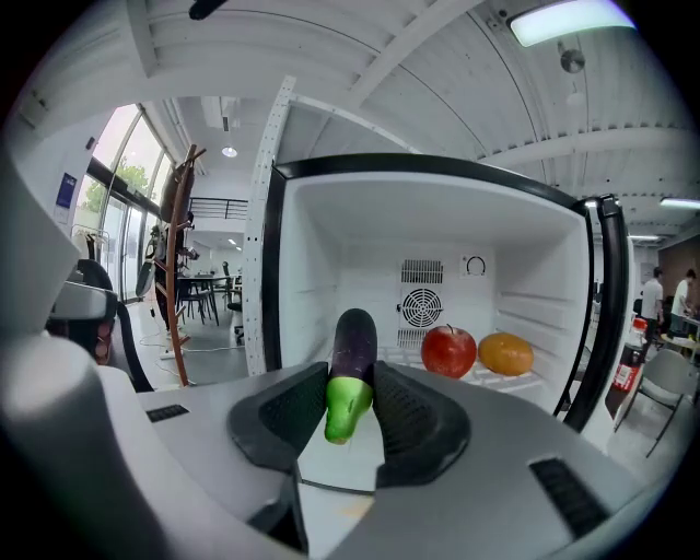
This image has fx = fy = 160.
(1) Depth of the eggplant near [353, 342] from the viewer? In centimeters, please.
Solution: Estimated at 11 centimeters.
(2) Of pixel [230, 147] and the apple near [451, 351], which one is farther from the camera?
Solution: That would be pixel [230, 147].
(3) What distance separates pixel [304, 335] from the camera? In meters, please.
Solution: I'd estimate 0.19 meters.
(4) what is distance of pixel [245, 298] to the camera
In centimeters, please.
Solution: 44 centimeters, roughly.
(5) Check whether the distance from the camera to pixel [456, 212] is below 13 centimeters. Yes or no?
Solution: No
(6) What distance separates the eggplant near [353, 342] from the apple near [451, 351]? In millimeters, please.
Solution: It comes to 158 millimeters.
